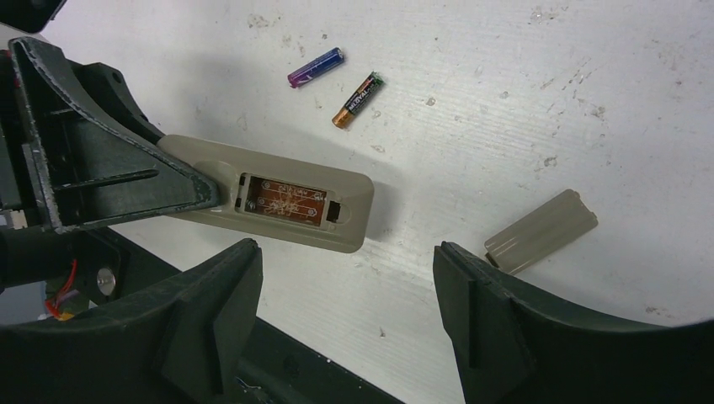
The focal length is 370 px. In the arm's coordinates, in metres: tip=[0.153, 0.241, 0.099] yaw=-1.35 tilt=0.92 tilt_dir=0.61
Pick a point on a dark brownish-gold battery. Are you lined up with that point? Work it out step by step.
Dark brownish-gold battery: pixel (373, 83)
Where the gripper would land, going straight down: (416, 224)
Offset right in the picture ≈ -0.027 m
Offset up in the picture ≈ 0.090 m
Picture right, in the arm's axes = (cos(yaw), sin(yaw)) = (cos(-1.35), sin(-1.35)) = (0.219, -0.976)
Picture up, in the arm's axes = (-sin(yaw), cos(yaw)) = (0.976, 0.219)
Move = offset right * picture right + offset up * picture up = -0.027 * (0.219, -0.976) + 0.090 * (0.976, 0.219) = (0.082, 0.046) m
New position = tip + move = (0.153, 0.241) + (0.082, 0.046) = (0.235, 0.287) m
Length of the move = sqrt(0.082^2 + 0.046^2) = 0.094 m
Lined up (within 0.02 m)? 0.094 >= 0.02, so no
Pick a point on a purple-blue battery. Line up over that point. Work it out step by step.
Purple-blue battery: pixel (331, 59)
Where the gripper would land, going straight down: (416, 224)
Offset right in the picture ≈ -0.058 m
Offset up in the picture ≈ 0.110 m
Picture right, in the arm's axes = (cos(yaw), sin(yaw)) = (cos(-1.35), sin(-1.35)) = (0.219, -0.976)
Picture up, in the arm's axes = (-sin(yaw), cos(yaw)) = (0.976, 0.219)
Move = offset right * picture right + offset up * picture up = -0.058 * (0.219, -0.976) + 0.110 * (0.976, 0.219) = (0.095, 0.081) m
New position = tip + move = (0.153, 0.241) + (0.095, 0.081) = (0.248, 0.322) m
Length of the move = sqrt(0.095^2 + 0.081^2) = 0.125 m
Lined up before the move (within 0.02 m)? 0.125 >= 0.02, so no
